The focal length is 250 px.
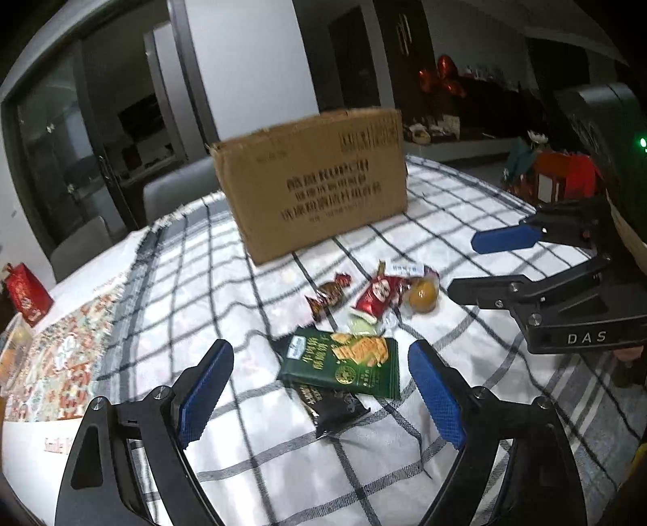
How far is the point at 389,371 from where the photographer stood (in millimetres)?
165

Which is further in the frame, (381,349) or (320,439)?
(381,349)

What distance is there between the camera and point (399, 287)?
8.53 inches

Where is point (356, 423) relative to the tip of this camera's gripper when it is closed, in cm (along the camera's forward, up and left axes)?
(1.4, -6.4, -2.5)

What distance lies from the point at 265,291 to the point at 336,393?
0.148 metres

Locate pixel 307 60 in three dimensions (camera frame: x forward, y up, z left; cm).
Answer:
(102.0, 121.4, 7.2)

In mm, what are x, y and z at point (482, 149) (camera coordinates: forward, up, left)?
(2154, 1458, -1874)

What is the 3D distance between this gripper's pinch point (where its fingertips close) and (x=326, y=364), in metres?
0.047

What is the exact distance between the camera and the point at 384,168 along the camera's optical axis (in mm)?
287

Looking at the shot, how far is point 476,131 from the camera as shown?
219.4 centimetres

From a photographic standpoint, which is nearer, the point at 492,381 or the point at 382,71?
the point at 492,381

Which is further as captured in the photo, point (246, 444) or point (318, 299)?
point (318, 299)

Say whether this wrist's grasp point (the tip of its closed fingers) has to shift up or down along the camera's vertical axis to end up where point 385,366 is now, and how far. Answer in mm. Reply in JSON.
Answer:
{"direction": "down", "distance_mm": 31}

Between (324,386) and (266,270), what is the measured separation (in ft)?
0.581

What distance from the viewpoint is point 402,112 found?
205.8 centimetres

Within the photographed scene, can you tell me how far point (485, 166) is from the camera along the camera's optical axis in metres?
2.273

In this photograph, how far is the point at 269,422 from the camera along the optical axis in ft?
0.516

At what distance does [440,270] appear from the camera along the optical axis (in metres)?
0.244

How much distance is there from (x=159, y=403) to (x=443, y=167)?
592 millimetres

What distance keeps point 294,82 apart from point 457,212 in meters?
1.292

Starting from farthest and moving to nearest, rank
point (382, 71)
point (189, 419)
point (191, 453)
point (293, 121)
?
point (382, 71) → point (293, 121) → point (191, 453) → point (189, 419)

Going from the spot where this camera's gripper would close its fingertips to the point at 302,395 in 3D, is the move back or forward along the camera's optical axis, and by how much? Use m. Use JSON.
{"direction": "forward", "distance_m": 0.032}

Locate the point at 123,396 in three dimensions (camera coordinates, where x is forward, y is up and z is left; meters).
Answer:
(0.183, -0.132, 0.215)

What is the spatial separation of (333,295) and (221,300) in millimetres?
135

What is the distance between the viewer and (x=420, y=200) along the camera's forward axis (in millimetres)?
370

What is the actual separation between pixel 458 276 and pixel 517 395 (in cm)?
13.8

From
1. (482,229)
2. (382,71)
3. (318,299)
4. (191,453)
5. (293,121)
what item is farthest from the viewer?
(382,71)
